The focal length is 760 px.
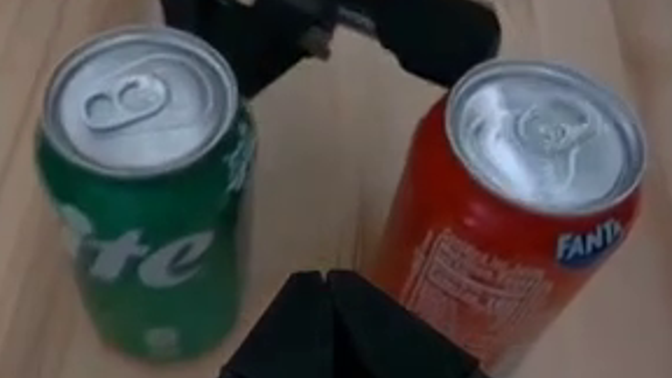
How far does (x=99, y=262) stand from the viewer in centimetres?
21.8

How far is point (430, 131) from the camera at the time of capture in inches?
8.18

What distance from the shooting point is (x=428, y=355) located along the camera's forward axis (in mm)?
79

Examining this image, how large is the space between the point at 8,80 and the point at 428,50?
0.723 ft

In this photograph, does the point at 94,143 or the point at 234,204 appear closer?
the point at 94,143

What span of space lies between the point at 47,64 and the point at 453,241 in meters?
0.25

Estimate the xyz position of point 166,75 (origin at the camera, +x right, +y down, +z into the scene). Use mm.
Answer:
(-47, -31, 204)

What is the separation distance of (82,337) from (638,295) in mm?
230

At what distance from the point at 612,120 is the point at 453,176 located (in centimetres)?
4.6

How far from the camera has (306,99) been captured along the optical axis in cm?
37.3

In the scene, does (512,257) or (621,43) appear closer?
(512,257)

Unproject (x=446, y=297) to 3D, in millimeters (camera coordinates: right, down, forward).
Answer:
(31, 31, 225)

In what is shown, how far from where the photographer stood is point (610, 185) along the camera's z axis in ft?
0.64

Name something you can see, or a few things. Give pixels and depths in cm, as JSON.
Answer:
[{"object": "green can", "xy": [152, 190], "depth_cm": 19.2}]

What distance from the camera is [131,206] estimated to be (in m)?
0.19

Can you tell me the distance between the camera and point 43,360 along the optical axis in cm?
28.4

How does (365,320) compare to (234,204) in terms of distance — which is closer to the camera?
(365,320)

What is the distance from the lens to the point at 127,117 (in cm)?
19.5
